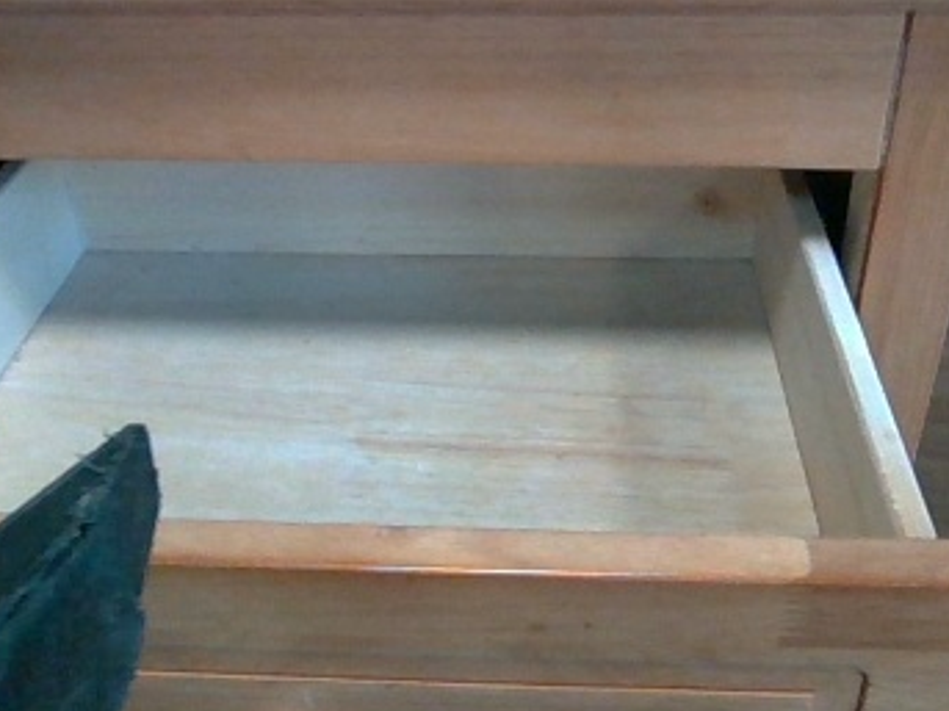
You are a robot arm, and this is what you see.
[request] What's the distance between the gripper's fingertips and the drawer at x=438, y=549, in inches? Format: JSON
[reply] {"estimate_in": 6.4}
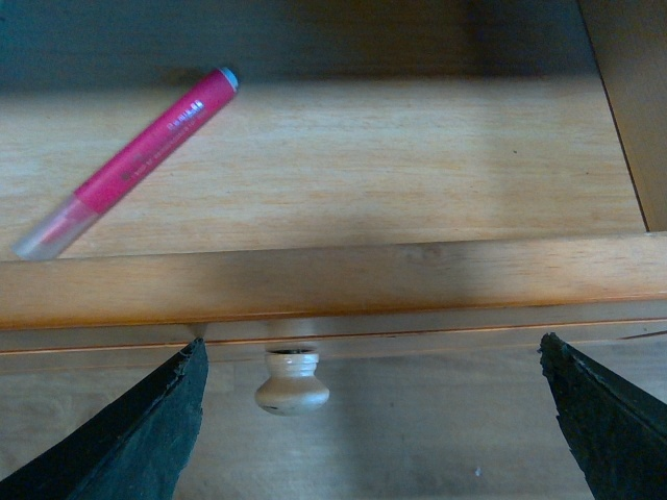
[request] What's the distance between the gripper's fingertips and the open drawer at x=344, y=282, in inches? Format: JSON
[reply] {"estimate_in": 0.9}
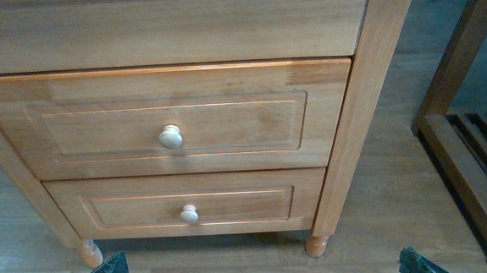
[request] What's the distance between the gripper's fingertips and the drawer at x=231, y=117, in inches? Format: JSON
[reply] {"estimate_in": 11.0}
